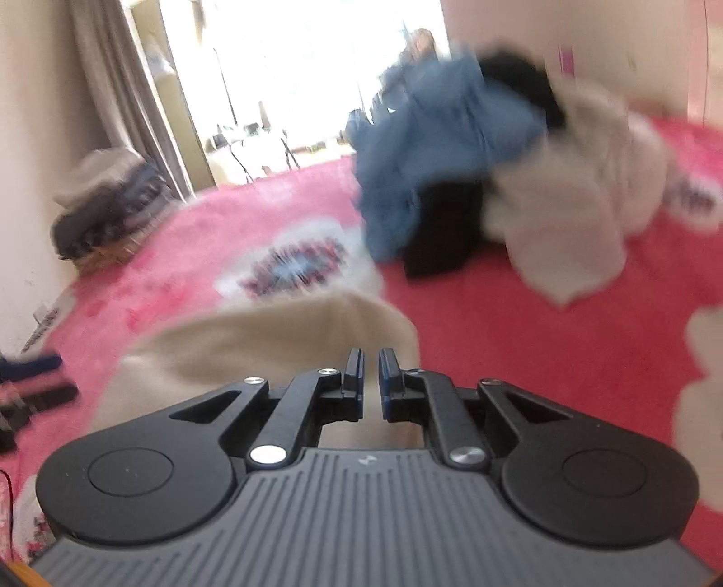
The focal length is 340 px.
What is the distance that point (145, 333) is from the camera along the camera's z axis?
33.3cm

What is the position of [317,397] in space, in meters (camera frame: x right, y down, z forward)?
(-0.013, 0.031, 0.083)

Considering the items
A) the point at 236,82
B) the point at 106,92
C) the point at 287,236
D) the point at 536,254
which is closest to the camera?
the point at 536,254

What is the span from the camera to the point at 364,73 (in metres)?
2.792

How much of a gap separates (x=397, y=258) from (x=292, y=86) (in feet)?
10.457

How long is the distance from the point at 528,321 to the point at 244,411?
22.3cm

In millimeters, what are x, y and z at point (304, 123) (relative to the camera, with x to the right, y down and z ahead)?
(-598, -1453, 2891)

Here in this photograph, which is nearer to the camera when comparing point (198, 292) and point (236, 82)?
point (198, 292)

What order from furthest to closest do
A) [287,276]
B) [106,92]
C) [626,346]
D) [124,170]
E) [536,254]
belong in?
[106,92] → [124,170] → [287,276] → [536,254] → [626,346]

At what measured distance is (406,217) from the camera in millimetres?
342

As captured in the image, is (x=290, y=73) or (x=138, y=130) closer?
(x=138, y=130)

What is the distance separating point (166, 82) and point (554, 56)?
212.7 cm

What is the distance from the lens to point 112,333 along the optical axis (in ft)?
1.151

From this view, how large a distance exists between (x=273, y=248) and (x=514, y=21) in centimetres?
163.9

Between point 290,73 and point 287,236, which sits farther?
point 290,73

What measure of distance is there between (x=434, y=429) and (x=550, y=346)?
0.186 m

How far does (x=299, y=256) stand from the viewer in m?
0.397

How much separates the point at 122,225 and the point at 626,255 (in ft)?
2.627

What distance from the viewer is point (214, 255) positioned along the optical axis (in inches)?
18.26

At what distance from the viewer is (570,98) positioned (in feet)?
0.903

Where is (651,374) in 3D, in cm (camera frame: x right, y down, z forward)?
(19.2, 6.5, 16.2)

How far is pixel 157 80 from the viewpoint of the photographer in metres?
1.424

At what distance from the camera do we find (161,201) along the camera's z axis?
678 mm
